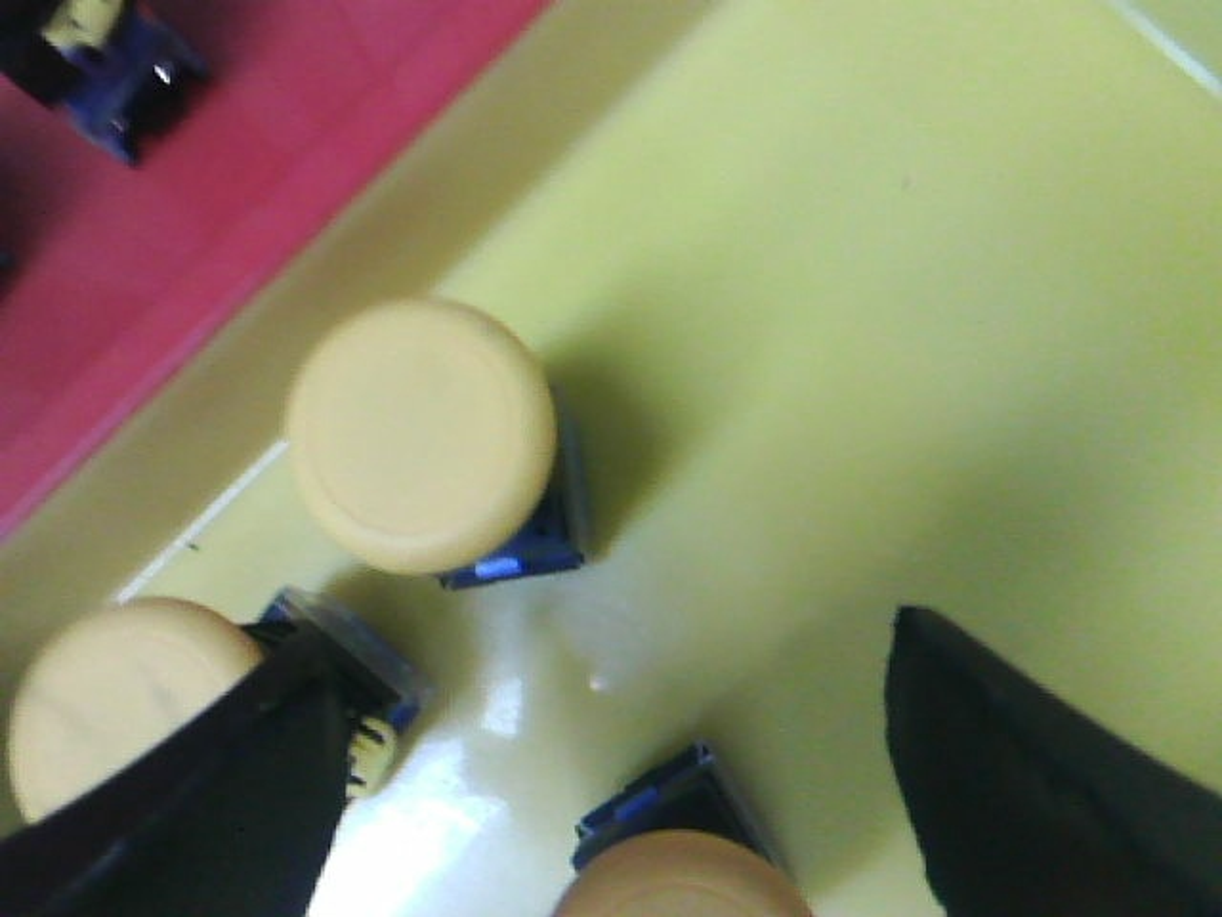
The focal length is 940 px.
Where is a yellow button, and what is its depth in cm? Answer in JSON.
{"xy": [422, 415], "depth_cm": 12.9}
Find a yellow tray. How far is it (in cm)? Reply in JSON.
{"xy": [860, 272], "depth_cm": 20.1}
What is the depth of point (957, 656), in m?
0.099
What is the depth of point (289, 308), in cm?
19.3
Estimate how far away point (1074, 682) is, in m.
0.181
